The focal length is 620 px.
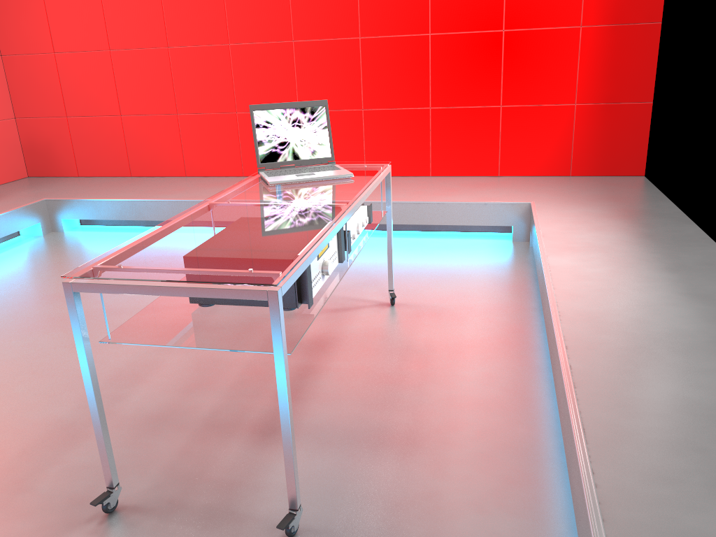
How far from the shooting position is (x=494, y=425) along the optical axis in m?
2.02

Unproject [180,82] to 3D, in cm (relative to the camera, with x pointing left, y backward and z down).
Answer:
(138, -482, -144)

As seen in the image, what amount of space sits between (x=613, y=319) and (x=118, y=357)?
1.95 meters

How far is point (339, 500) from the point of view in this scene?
1716 millimetres

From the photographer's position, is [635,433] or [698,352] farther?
[698,352]

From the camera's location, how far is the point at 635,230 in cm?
313

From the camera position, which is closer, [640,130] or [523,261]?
[523,261]

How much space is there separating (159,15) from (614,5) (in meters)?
3.23

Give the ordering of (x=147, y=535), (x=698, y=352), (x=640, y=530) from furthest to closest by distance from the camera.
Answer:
(x=698, y=352) > (x=147, y=535) > (x=640, y=530)

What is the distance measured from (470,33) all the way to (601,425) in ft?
11.0

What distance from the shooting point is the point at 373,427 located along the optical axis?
6.69ft

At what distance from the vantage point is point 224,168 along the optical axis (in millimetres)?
4980

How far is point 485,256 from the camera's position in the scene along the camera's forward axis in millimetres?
3628

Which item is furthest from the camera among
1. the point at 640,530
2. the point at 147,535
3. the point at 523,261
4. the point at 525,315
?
the point at 523,261

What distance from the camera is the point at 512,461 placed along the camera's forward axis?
1840 mm

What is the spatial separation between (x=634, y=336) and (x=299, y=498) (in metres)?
1.20

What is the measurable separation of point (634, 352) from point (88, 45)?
15.3ft

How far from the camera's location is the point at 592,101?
424cm

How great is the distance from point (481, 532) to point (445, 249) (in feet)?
7.67

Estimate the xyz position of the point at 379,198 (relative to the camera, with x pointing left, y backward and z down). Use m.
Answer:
(-0.14, -4.05, -0.46)

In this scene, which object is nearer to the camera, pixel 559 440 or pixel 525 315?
pixel 559 440

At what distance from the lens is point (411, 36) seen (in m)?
4.35

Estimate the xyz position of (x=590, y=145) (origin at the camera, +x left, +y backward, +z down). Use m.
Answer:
(-1.63, -4.34, -0.86)
